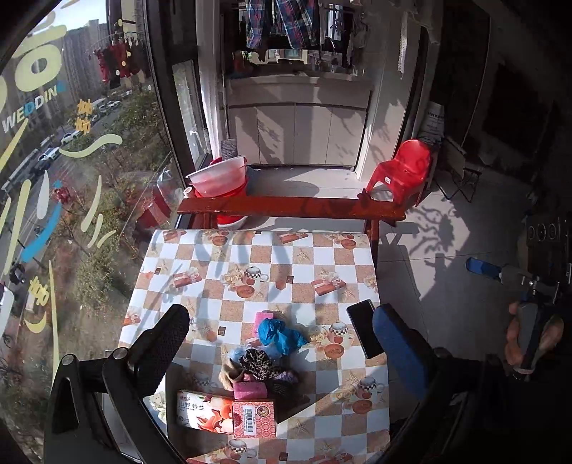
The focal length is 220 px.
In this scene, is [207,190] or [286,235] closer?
[286,235]

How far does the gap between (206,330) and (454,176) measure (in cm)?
286.2

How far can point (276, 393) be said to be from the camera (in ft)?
1.315

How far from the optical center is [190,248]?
70.2 cm

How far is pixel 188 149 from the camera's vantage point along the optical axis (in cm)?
121.7

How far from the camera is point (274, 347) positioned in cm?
48.8

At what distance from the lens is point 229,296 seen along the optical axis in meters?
0.606

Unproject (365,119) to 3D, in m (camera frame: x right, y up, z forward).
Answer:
(0.683, 1.007, 1.469)

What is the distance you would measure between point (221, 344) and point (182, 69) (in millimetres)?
1788

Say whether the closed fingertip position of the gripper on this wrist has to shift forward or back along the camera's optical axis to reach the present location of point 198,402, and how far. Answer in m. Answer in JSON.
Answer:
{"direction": "forward", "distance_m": 0.239}

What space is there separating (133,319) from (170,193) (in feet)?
2.812

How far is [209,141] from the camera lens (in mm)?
1700

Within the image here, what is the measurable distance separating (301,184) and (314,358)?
5.008 feet

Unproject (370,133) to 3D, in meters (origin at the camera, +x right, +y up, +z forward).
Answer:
(0.713, 0.872, 1.477)

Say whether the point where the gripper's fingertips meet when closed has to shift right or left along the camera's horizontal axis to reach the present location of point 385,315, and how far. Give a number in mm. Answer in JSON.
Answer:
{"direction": "right", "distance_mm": 51}

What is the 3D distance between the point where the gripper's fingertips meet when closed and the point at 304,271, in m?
0.529

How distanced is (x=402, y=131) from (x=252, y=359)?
1.877 m

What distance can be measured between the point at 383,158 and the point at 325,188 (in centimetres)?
59.3

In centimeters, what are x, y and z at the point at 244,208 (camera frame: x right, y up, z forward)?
(-16.0, 15.7, 95.8)

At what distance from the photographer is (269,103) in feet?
4.567

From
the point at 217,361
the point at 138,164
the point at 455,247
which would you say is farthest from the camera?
the point at 455,247

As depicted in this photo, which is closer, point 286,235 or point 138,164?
point 286,235

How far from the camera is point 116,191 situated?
66.1 centimetres

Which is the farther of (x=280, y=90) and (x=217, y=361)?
(x=280, y=90)

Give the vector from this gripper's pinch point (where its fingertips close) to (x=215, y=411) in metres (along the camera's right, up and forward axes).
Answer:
(-0.141, -0.332, 0.229)

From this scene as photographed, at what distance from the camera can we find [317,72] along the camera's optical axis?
1.449 meters

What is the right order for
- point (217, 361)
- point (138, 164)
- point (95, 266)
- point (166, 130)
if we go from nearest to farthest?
point (217, 361), point (95, 266), point (138, 164), point (166, 130)
